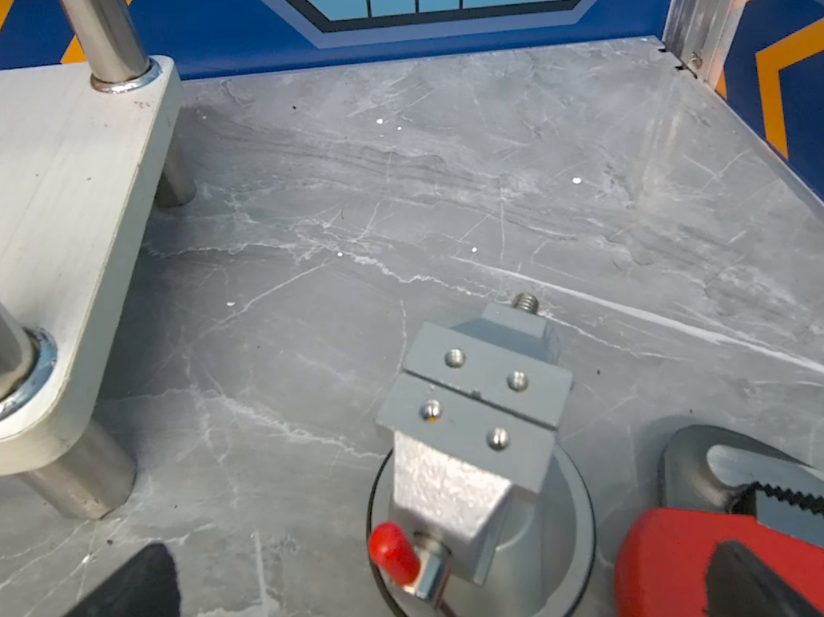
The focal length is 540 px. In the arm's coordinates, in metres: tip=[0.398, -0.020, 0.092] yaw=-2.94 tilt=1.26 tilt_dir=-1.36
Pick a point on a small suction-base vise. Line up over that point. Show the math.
Small suction-base vise: at (480, 462)
Spot straight below the gripper: (435, 595)
Gap right in the picture: about 0.009 m
Gap up in the picture: about 0.019 m
Picture right, in the arm's axes = (cos(yaw), sin(yaw)) = (cos(-2.94), sin(-2.94)) = (-0.980, -0.200)
Picture up, in the arm's axes = (-sin(yaw), cos(yaw)) = (0.200, -0.980)
Move = gap right * picture right + gap up * picture up = 0.009 * (-0.980, -0.200) + 0.019 * (0.200, -0.980) = (-0.005, -0.020) m
New position = tip + move = (0.398, -0.020) + (-0.005, -0.020) = (0.393, -0.040) m
Distance to move = sqrt((-0.005)^2 + (-0.020)^2) = 0.021 m
Already lined up (within 0.02 m)? 0.021 >= 0.02, so no
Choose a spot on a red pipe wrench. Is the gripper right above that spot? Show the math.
Red pipe wrench: at (673, 588)
Spot straight below the gripper: (435, 595)
Gap right in the picture: about 0.063 m
Gap up in the picture: about 0.014 m
Picture right, in the arm's axes = (cos(yaw), sin(yaw)) = (cos(-2.94), sin(-2.94)) = (-0.980, -0.200)
Picture up, in the arm's axes = (-sin(yaw), cos(yaw)) = (0.200, -0.980)
Move = gap right * picture right + gap up * picture up = 0.063 * (-0.980, -0.200) + 0.014 * (0.200, -0.980) = (-0.059, -0.026) m
New position = tip + move = (0.398, -0.020) + (-0.059, -0.026) = (0.339, -0.046) m
Distance to move = sqrt((-0.059)^2 + (-0.026)^2) = 0.064 m
Lined up (within 0.02 m)? 0.064 >= 0.02, so no
